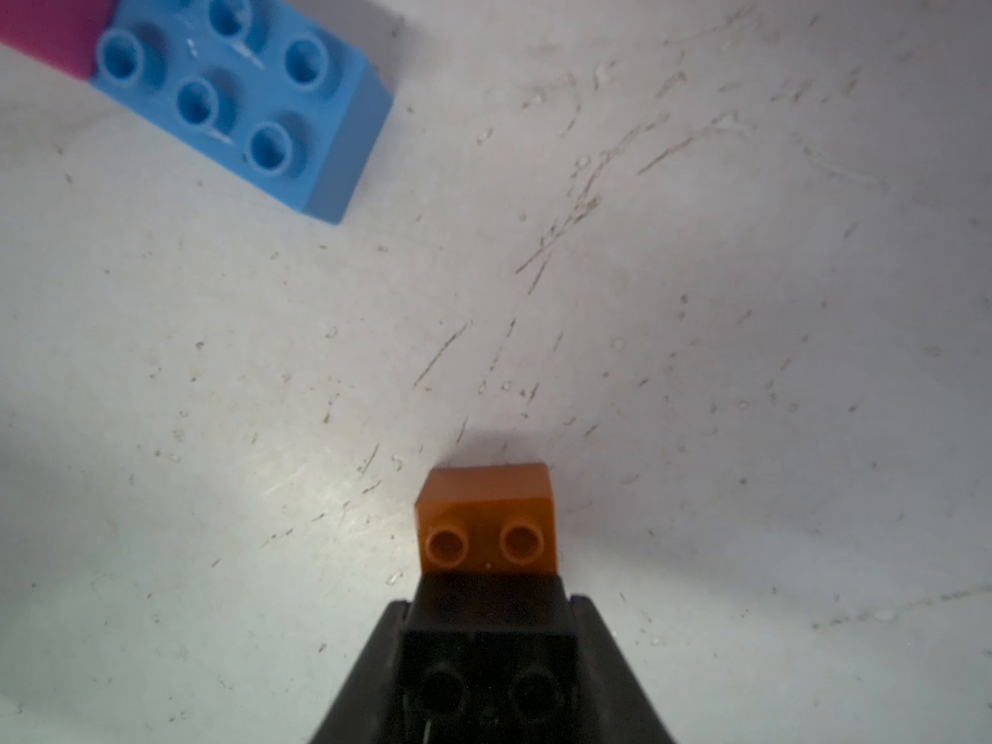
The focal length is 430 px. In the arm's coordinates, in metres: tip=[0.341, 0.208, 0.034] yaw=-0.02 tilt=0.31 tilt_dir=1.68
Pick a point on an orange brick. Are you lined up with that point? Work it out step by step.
Orange brick: at (482, 507)
Where the gripper would land: (488, 624)
Gap right in the image ≈ -0.001 m
Gap up in the image ≈ 0.024 m
Image right, in the arm's axes = (cos(yaw), sin(yaw)) = (cos(-0.02), sin(-0.02)) = (1.000, -0.020)
Image up, in the arm's axes = (-sin(yaw), cos(yaw)) = (0.020, 1.000)
Move = gap right × image right + gap up × image up = -0.001 × (1.000, -0.020) + 0.024 × (0.020, 1.000) = (-0.001, 0.024) m
Goal = tip + move = (0.341, 0.208) + (-0.001, 0.024) = (0.340, 0.232) m
Distance to move = √((-0.001)² + 0.024²) = 0.024 m
Lined up (within 0.02 m)? 0.024 ≥ 0.02, so no
